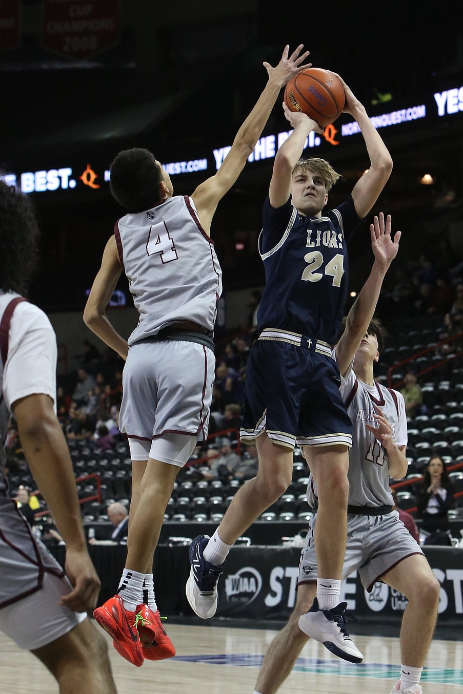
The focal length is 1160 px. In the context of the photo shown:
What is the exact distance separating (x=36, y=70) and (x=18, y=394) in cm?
3373

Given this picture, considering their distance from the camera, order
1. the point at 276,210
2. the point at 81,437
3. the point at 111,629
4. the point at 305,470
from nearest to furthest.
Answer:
the point at 111,629
the point at 276,210
the point at 305,470
the point at 81,437

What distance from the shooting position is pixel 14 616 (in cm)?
291

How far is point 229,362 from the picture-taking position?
23944mm

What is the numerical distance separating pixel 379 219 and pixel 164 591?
9.59 m

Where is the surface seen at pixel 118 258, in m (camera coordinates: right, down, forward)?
(-0.51, -0.40, 5.24)

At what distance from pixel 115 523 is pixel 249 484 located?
10.1 meters

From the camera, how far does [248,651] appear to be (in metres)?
10.2

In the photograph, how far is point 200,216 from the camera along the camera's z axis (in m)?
5.17

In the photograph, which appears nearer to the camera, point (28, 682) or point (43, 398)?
point (43, 398)

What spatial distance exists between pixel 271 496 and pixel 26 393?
2.45m

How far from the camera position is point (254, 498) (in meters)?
5.16

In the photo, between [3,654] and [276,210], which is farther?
[3,654]

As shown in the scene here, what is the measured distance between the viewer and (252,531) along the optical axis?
14.3 metres

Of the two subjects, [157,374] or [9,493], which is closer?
[9,493]

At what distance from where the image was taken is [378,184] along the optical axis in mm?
5325

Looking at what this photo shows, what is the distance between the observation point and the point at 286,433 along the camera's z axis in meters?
5.01

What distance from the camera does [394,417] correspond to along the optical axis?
5.99 m

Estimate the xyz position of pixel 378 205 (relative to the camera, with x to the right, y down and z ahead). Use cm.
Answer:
(382, -369, 3012)

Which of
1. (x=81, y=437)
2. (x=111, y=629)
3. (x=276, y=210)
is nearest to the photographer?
(x=111, y=629)

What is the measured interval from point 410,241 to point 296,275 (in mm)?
22918

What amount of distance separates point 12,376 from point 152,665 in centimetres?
698

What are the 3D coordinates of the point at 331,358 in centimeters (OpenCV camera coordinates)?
(45, 5, 521)
